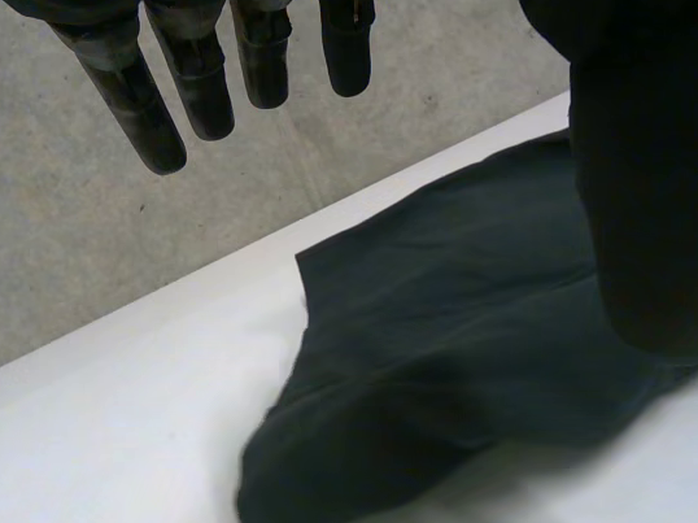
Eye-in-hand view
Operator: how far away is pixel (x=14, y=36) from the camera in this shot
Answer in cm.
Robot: Roughly 56 cm from the viewpoint.
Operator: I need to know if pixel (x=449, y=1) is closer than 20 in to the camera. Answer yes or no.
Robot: no
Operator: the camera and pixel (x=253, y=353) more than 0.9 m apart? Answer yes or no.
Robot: no
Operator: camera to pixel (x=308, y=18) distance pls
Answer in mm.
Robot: That's 661 mm.
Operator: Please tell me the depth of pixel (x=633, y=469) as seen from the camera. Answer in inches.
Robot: Roughly 7 in.
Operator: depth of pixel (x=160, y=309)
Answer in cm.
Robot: About 57 cm from the camera.
